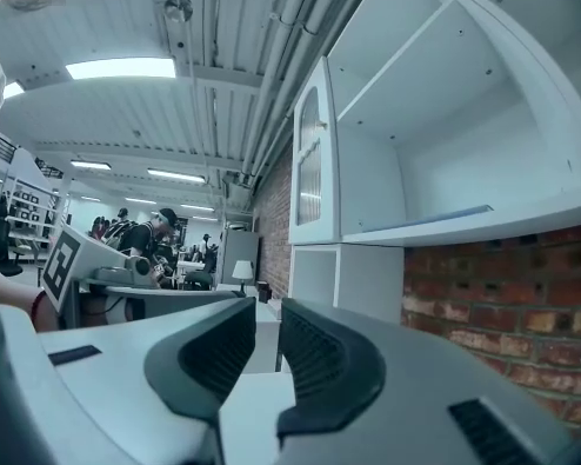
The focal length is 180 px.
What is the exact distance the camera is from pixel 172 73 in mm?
909

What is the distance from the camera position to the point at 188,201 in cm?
351.0

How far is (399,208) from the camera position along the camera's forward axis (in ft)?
1.572

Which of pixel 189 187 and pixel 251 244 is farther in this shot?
pixel 189 187

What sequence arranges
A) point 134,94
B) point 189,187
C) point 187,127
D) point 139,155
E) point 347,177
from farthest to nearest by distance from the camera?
1. point 189,187
2. point 139,155
3. point 187,127
4. point 134,94
5. point 347,177

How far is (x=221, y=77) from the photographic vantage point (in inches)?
49.00

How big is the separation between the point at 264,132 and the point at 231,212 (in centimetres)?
178.9

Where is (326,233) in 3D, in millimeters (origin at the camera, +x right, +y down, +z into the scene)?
(84, 3, 416)

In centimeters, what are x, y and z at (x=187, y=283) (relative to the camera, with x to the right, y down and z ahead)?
(-162.9, 85.0, 256.6)

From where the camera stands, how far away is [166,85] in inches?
51.53

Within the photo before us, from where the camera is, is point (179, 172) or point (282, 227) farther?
point (179, 172)

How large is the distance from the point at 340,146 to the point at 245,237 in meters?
2.382

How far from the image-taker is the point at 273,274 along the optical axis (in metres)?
2.000

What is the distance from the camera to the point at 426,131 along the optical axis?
40.3 cm

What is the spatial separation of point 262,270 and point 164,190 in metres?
2.773

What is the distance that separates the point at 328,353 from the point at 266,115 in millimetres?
2155

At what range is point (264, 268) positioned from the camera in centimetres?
243.6

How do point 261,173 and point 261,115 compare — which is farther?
point 261,173

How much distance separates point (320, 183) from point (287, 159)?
1614mm

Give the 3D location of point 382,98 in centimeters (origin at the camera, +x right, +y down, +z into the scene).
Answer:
(22.2, -30.0, 32.5)

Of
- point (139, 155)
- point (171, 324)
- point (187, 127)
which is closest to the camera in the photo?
point (171, 324)

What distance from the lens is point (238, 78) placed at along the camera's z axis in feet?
4.265

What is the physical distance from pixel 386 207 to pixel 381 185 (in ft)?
0.208
